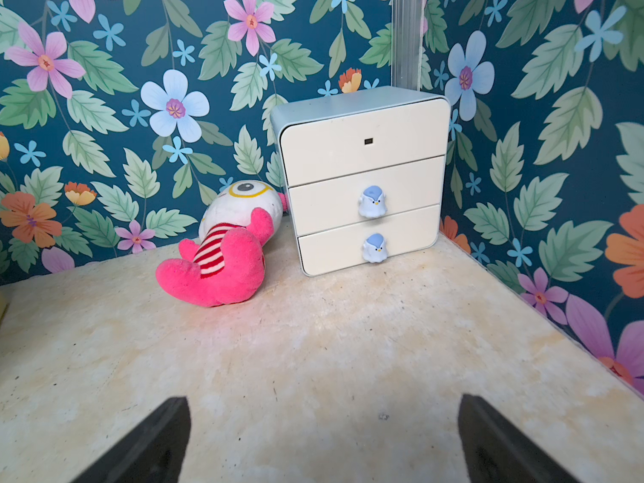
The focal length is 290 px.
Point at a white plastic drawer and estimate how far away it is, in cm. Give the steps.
Position in the image: (349, 144)
Opposite edges: (282, 158), (448, 124)
Size in pixels = sqrt((448 - 282)^2 + (158 - 124)^2) = 169 px
Actual size: about 17.3 cm
Depth = focal length * actual size / size in pixels = 290 * 17.3 / 169 = 29.7 cm
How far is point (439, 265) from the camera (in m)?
0.341
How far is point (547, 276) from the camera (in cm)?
30.4
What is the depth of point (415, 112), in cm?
28.3
